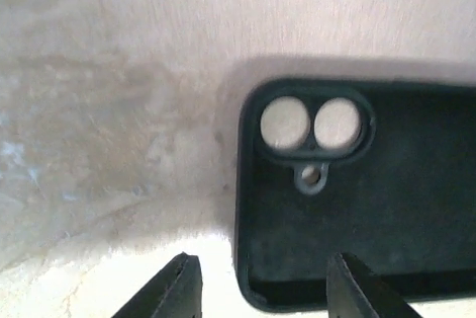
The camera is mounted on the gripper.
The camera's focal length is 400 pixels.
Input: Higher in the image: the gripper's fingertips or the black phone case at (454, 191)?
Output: The black phone case at (454, 191).
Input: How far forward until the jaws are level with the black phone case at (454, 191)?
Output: About 4.7 cm.
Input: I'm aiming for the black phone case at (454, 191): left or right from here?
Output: Right.
